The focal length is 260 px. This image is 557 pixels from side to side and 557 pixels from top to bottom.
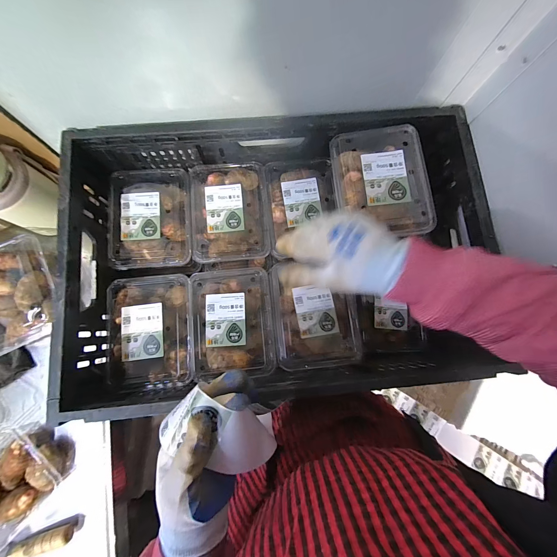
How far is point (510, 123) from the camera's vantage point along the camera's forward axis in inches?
13.74

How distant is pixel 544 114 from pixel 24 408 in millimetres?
872

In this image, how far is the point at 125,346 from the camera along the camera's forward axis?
0.39 m

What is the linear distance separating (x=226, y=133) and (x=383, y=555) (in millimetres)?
477

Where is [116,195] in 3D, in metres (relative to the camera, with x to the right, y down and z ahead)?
(-0.273, -0.139, 0.446)

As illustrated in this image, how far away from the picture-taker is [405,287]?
0.868 feet

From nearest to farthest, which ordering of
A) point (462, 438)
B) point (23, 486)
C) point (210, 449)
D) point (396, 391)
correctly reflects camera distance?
point (210, 449) → point (23, 486) → point (462, 438) → point (396, 391)

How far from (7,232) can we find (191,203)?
38.5 cm

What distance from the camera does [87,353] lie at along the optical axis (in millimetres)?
376

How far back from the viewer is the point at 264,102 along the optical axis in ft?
1.27

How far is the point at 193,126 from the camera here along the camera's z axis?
1.270 ft

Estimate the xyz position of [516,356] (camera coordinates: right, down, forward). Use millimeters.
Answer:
(218, 72, 242)

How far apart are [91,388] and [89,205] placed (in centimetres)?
27.0

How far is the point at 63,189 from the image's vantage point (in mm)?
363

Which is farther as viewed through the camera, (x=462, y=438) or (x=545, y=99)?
(x=462, y=438)

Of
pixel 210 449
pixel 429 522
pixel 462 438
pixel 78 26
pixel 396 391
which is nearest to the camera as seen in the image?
pixel 429 522

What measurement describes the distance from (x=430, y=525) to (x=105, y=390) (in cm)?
40.7

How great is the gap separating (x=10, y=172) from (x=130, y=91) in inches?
8.55

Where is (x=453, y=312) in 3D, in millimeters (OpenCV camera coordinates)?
(163, 31, 246)

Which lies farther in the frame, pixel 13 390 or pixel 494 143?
pixel 13 390

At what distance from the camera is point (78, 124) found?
38.5 cm

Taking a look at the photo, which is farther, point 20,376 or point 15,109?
point 20,376

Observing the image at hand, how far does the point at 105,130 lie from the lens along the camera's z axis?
0.38 m
